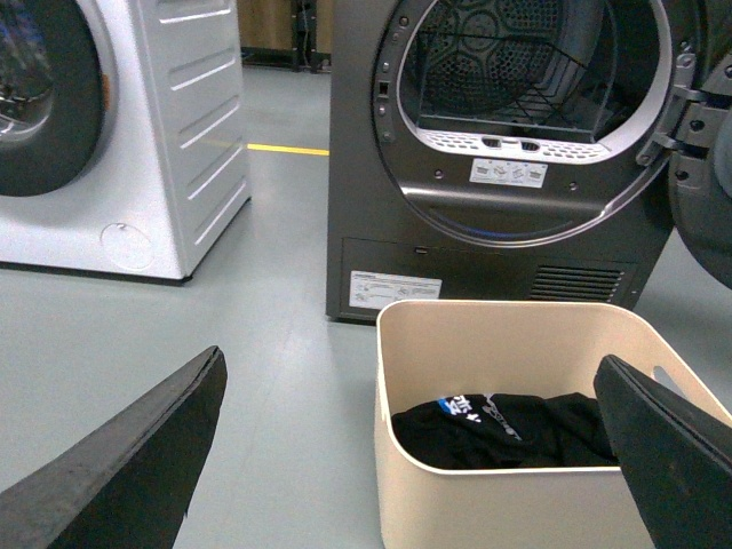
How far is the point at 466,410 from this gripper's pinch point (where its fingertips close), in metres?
0.594

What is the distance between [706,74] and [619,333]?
0.401 metres

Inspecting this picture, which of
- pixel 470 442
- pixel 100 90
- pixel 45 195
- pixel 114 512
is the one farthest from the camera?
pixel 45 195

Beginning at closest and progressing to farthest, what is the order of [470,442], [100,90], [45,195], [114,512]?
[114,512] → [470,442] → [100,90] → [45,195]

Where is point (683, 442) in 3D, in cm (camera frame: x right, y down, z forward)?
(5.3, 2.7, 7.5)

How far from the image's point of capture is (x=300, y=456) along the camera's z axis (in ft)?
2.073

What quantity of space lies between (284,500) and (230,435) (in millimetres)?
137

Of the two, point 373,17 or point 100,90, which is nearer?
point 373,17

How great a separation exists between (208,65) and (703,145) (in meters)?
0.951

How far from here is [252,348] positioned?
0.845m

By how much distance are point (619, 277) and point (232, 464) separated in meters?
0.723

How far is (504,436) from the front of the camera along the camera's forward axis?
23.89 inches

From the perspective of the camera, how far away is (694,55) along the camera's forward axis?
2.134 ft

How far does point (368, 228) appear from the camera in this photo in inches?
31.94

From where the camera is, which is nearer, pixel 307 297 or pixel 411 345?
pixel 411 345

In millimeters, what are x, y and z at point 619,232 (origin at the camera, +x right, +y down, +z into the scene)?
(440, -84, 785)

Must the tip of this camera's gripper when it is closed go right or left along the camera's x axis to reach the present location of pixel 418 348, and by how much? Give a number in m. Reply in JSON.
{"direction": "right", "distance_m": 0.064}

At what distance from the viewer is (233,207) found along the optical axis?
1274 millimetres

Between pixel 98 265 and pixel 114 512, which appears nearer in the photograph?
pixel 114 512

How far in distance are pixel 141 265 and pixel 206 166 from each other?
0.269 meters

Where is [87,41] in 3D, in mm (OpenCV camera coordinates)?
(-450, -387, 731)

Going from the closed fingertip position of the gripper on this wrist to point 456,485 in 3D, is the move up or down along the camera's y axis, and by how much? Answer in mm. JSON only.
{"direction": "down", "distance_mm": 156}

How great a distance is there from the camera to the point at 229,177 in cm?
119.6

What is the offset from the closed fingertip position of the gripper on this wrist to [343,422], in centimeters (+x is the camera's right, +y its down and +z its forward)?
(-4.3, 19.3, 58.0)

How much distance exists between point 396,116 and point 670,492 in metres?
0.707

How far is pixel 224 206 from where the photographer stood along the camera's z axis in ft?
3.937

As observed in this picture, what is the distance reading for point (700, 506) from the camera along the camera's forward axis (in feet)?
0.238
